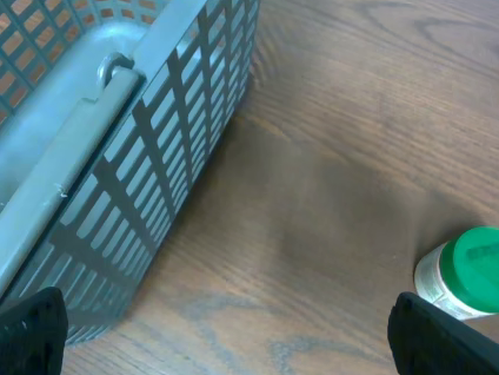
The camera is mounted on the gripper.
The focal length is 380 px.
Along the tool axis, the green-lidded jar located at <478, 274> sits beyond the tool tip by 6 inches.
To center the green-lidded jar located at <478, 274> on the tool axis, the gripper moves 8 inches right and 5 inches down.
